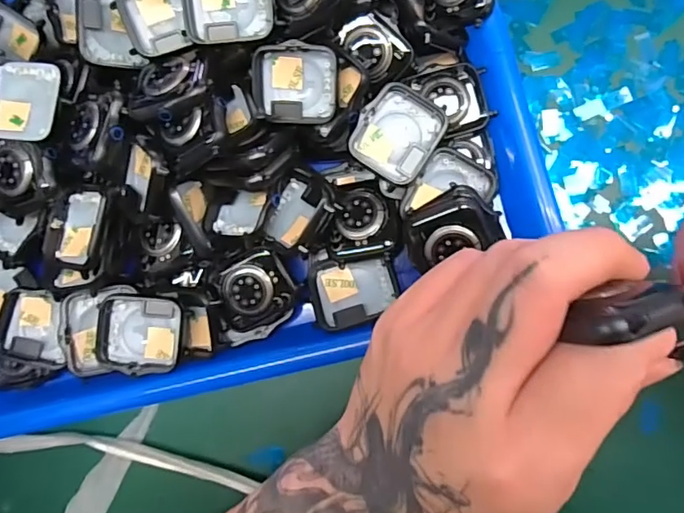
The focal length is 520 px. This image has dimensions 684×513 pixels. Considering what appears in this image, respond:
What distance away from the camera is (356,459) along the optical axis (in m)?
0.188

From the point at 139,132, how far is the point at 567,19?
229 millimetres

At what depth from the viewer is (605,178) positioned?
0.264 meters

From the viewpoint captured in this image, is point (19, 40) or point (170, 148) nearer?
point (170, 148)

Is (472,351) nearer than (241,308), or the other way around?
(472,351)

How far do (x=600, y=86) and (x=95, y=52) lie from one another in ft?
0.853

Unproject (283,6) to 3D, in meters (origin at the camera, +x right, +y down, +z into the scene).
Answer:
(-0.028, -0.120, 0.238)

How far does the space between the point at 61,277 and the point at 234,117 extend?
0.121 meters

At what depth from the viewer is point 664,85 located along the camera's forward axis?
259 mm

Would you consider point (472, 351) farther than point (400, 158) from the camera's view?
No

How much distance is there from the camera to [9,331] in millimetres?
284

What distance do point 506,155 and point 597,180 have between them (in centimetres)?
5.1

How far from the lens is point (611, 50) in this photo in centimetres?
26.3

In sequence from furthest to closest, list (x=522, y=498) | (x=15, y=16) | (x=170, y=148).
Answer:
(x=15, y=16)
(x=170, y=148)
(x=522, y=498)

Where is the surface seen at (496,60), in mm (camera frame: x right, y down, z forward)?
(77, -97, 246)

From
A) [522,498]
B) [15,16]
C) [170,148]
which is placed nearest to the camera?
[522,498]

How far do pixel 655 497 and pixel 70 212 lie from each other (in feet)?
1.076

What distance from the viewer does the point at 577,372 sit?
0.133 m

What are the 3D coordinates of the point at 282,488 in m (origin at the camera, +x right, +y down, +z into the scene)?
(-0.022, 0.086, 0.204)

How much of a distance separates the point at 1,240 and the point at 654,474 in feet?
1.160

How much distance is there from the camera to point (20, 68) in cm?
25.3

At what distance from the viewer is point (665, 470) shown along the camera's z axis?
10.30 inches

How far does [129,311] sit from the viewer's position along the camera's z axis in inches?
10.83
